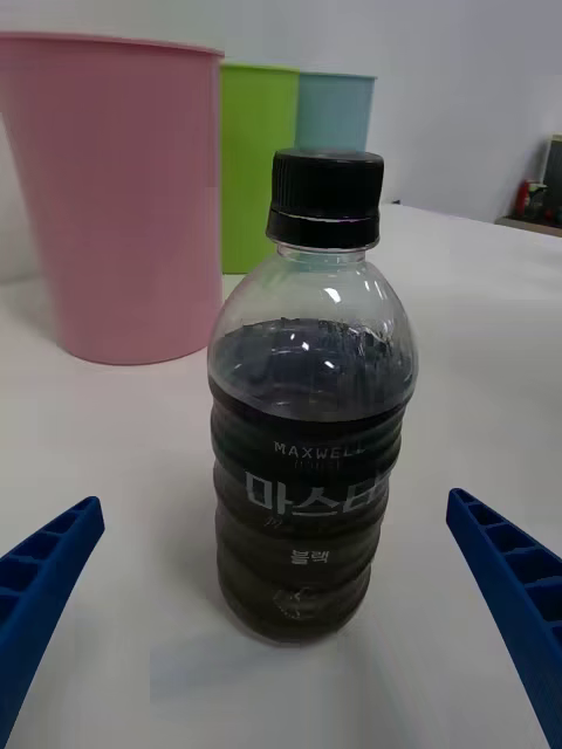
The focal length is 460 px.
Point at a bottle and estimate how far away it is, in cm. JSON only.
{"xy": [312, 433], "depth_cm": 13.1}
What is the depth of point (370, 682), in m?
0.178
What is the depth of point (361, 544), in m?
0.166
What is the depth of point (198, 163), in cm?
33.4
